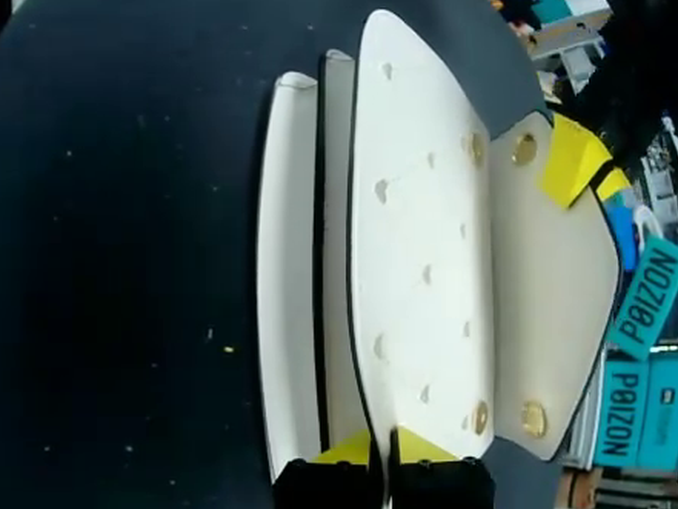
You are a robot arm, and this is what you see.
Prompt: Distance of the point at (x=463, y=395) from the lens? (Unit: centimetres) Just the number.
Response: 13.3

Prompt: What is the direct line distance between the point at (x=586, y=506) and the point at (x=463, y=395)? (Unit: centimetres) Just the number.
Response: 102.6

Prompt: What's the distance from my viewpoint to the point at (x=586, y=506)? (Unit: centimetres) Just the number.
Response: 53.4

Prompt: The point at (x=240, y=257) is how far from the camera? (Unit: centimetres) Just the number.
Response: 13.3

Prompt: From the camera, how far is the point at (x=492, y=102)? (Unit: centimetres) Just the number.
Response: 32.2

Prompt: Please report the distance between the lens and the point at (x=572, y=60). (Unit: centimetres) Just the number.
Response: 222.7

